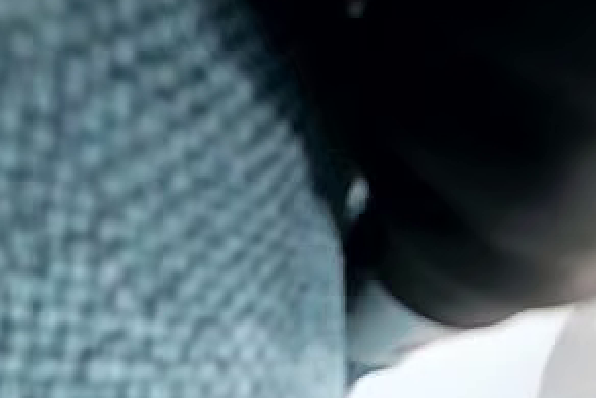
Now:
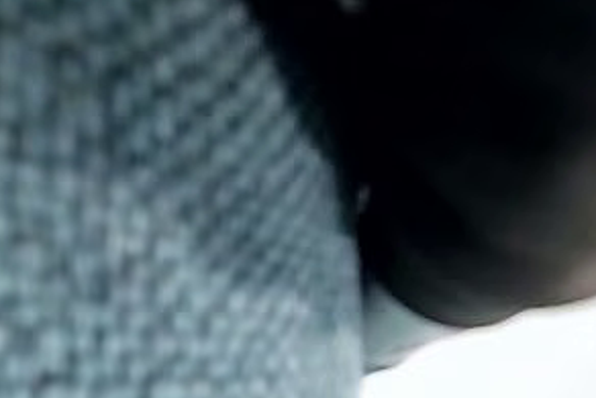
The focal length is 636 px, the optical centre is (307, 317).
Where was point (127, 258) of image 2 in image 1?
moved
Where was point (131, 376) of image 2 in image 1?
moved
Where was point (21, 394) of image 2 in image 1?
moved
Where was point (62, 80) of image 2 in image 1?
moved
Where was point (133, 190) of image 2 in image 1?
moved
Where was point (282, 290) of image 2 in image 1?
moved
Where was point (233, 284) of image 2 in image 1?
moved
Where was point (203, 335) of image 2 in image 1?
moved
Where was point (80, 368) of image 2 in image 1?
moved
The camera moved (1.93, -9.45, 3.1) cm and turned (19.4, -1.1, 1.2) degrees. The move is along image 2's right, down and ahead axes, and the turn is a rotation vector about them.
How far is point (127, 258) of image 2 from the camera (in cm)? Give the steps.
Same point in image 1: it moved, so can't triangulate
Estimated depth: about 6.2 cm
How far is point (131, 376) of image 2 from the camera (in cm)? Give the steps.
Same point in image 1: it moved, so can't triangulate
Estimated depth: about 6.3 cm
